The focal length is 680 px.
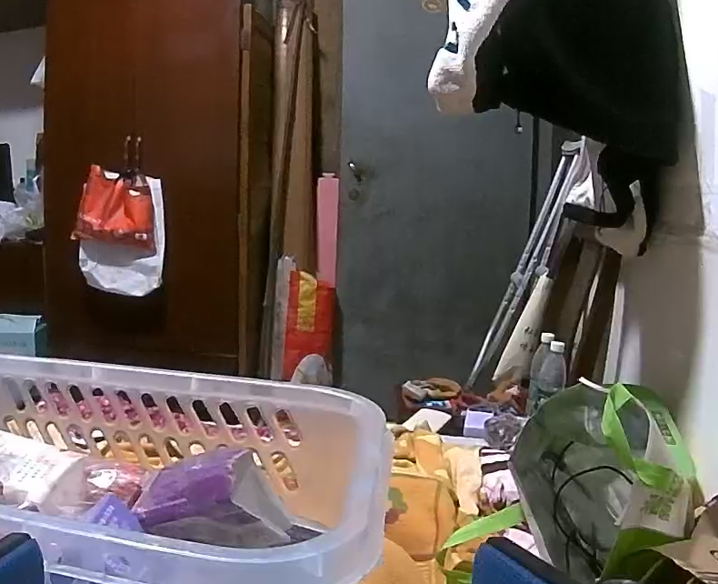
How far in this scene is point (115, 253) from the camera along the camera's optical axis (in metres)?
2.391

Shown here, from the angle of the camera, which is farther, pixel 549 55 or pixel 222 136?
pixel 222 136

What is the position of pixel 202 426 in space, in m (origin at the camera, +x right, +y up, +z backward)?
(-0.091, -0.078, -0.384)

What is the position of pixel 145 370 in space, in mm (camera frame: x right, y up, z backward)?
(-126, -46, -387)

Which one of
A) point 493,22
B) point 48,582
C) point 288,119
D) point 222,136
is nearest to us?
point 48,582

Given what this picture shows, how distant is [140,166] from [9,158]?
2.691ft

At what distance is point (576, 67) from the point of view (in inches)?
44.77

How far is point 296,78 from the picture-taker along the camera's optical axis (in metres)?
2.703

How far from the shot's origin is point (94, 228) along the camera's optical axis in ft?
7.721

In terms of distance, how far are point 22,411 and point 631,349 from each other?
1.315 meters

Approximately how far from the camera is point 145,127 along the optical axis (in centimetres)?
237.2

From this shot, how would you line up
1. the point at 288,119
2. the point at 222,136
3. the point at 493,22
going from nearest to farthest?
the point at 493,22
the point at 222,136
the point at 288,119

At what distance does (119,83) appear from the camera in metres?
2.348

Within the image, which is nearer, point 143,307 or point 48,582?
point 48,582

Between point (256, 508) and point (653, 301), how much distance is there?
48.22 inches

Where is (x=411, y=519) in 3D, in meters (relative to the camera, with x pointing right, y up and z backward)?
(0.077, -0.310, -0.895)

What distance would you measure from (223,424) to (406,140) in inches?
94.60

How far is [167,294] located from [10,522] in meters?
2.336

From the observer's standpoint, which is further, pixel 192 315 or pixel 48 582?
pixel 192 315

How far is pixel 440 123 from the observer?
2655 millimetres

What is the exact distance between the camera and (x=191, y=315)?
2466 mm

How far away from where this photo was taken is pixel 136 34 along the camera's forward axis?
7.590 feet

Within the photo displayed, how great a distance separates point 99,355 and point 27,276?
1.496 feet
